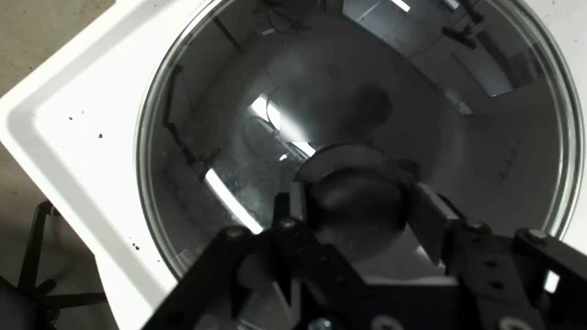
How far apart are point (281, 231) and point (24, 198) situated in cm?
154.0

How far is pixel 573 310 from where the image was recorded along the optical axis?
0.102m

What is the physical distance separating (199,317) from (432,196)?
0.110 meters

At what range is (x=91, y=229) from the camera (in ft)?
1.155

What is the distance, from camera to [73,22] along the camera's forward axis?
107.2 centimetres

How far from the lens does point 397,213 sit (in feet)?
0.511

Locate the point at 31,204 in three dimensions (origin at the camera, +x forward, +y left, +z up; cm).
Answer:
(127.9, 99.7, -14.7)

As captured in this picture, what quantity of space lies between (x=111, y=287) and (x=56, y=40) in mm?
1047

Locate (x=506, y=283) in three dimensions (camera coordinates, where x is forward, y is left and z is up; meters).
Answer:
(0.088, -0.055, -0.031)

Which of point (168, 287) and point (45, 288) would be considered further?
point (45, 288)

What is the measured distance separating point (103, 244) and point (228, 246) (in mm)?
314

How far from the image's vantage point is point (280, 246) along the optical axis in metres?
0.115

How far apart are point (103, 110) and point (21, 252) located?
143.6 centimetres

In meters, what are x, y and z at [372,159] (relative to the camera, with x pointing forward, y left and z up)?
(0.160, -0.037, 0.003)

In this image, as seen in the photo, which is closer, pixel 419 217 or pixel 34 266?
pixel 419 217

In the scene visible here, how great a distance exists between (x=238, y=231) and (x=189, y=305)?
0.033 metres

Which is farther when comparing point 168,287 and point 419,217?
point 168,287

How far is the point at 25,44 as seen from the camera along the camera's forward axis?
43.61 inches

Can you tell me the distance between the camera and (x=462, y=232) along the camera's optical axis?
0.121m

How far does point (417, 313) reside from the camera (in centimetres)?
8.6

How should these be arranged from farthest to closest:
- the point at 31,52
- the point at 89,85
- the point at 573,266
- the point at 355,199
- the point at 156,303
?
the point at 31,52 → the point at 156,303 → the point at 89,85 → the point at 355,199 → the point at 573,266

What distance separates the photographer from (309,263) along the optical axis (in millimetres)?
96

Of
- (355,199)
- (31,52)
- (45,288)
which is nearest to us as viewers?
(355,199)
